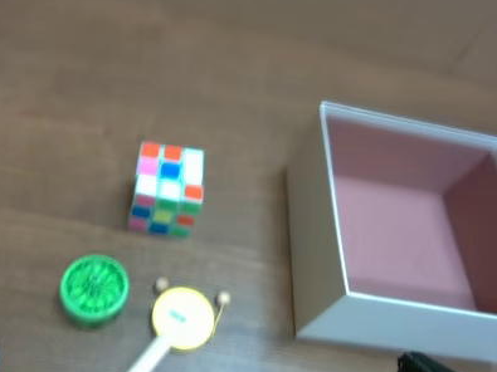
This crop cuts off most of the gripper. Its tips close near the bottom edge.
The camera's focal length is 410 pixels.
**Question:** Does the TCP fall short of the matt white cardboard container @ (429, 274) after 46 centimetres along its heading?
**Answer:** nope

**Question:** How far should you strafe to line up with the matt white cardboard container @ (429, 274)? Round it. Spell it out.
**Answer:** twenty-three centimetres to the right

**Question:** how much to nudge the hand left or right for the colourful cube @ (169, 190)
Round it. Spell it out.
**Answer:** two centimetres to the left

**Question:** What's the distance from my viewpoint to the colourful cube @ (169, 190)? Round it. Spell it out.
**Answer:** thirty-three centimetres

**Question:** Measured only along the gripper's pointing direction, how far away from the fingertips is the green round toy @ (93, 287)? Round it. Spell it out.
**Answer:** nineteen centimetres

